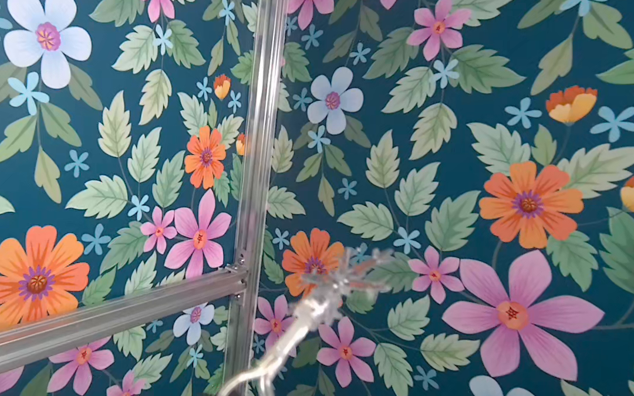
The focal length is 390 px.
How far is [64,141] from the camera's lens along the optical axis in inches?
14.34

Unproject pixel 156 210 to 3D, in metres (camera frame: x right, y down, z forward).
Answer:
(-0.214, 0.015, 0.488)

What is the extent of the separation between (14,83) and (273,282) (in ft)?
1.547

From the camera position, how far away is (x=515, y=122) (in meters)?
0.496

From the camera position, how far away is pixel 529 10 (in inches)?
18.97

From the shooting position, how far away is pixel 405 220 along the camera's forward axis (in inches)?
22.05

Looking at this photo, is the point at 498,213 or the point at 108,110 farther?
the point at 498,213

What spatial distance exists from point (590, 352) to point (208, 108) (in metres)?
0.506

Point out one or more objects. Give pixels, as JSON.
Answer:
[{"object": "wire", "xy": [269, 373]}, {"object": "clear star", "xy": [341, 274]}]

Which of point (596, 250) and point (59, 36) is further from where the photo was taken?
point (596, 250)

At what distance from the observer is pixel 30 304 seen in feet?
1.189

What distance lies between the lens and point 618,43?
0.452 m

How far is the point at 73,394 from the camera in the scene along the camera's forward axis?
430 mm

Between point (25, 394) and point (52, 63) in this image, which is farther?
point (25, 394)

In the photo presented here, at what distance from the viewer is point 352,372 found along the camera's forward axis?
0.612m

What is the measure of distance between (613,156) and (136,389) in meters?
0.611

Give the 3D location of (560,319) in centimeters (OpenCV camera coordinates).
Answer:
(24.7, 12.0, 49.3)

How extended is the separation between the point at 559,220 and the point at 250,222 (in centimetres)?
39.4
